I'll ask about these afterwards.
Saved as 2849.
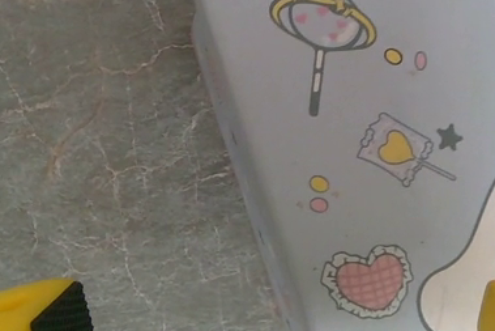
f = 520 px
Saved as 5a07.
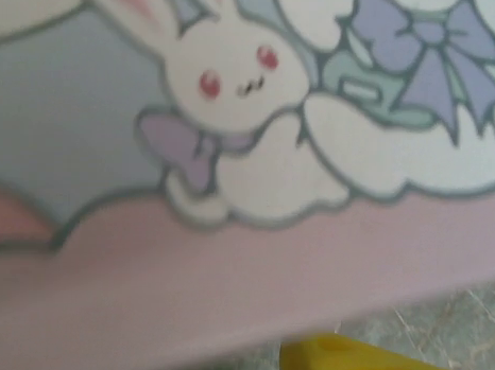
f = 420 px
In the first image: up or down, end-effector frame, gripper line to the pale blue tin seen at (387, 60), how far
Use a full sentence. Measured in the wrist cam image, the pale blue tin seen at (387, 60)'s vertical distance from the end effector's aim line is 0.035m up.
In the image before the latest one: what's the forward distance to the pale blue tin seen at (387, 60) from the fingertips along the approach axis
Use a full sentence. Ignoring sideways offset, the pale blue tin seen at (387, 60) is ahead of the fingertips along the gripper's pointing direction by 0.032m.
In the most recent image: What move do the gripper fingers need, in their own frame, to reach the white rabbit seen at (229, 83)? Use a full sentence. The three-part move needed to put the fingertips on the white rabbit seen at (229, 83) is 0.003m right, 0.064m up and 0.032m back.
